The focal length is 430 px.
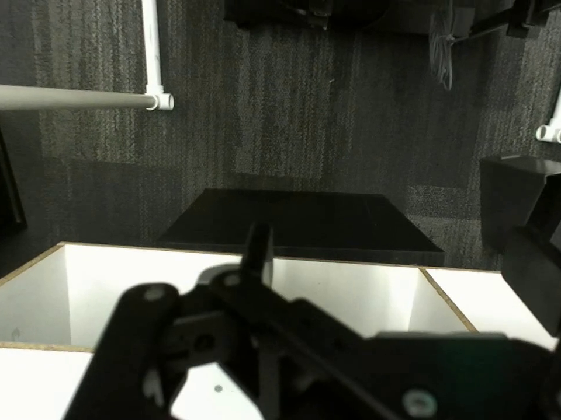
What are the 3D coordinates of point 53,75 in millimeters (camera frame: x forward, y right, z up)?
(1150, -584, 348)

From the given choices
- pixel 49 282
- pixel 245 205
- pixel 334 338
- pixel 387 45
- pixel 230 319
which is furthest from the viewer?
pixel 387 45

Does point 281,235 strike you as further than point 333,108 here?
No

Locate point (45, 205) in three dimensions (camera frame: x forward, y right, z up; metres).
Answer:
(1.239, -0.650, 0.014)

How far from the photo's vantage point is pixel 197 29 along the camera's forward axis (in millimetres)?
1114

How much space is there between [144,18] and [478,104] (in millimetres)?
904

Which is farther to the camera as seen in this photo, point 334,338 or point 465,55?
point 465,55

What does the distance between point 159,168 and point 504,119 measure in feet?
3.180

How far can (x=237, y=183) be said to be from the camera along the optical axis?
121.2 cm

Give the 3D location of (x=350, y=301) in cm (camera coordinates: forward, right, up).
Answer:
(74.5, 12.3, -16.2)

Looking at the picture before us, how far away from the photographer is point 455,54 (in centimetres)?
112.1

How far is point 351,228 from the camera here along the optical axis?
2.853 ft

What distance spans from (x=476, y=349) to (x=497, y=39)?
1251mm

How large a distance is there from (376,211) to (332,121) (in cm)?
30.0

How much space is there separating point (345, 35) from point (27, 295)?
92.0 cm

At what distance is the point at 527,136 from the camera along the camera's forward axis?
1.172 m

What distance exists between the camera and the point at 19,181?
1.223 m

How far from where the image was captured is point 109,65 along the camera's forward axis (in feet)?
3.738

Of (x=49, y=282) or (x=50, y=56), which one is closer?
(x=49, y=282)

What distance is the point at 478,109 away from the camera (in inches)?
45.48

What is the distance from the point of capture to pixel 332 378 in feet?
0.250

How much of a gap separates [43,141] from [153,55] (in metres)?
0.388

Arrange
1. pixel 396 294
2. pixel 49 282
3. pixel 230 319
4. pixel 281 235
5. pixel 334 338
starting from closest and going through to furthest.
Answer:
pixel 334 338 < pixel 230 319 < pixel 49 282 < pixel 396 294 < pixel 281 235
